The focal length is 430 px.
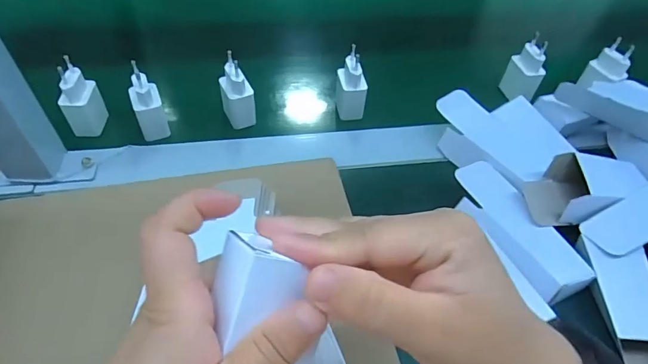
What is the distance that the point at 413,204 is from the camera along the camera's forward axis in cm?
40.4

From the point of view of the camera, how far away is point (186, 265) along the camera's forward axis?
0.535ft

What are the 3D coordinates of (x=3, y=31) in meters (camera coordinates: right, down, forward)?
(-0.451, -0.211, 0.609)

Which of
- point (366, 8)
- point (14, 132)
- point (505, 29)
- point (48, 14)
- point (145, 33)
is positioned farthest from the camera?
point (505, 29)

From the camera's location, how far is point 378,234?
17.0 centimetres

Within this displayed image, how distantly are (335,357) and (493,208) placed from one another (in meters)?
0.202

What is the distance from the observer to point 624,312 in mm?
323

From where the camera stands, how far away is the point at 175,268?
15.9 cm

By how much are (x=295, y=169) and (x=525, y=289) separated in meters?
0.228

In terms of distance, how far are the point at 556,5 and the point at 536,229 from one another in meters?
2.083

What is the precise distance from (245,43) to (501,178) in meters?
0.755

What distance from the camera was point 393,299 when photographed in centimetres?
15.7

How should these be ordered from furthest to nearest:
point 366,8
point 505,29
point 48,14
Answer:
point 505,29
point 366,8
point 48,14

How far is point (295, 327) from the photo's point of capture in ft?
0.530

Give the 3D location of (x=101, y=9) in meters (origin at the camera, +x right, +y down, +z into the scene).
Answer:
(-0.368, -0.286, 0.716)

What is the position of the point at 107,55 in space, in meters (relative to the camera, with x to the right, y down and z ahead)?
(-0.383, -0.224, 0.767)

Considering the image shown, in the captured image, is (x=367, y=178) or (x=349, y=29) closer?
(x=367, y=178)

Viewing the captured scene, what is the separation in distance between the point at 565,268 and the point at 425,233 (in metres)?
0.232

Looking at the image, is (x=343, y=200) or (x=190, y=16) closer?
(x=343, y=200)

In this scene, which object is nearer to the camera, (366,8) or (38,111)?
(38,111)

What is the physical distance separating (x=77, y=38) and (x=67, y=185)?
422 mm

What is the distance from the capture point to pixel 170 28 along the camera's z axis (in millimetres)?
831

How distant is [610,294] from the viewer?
328mm
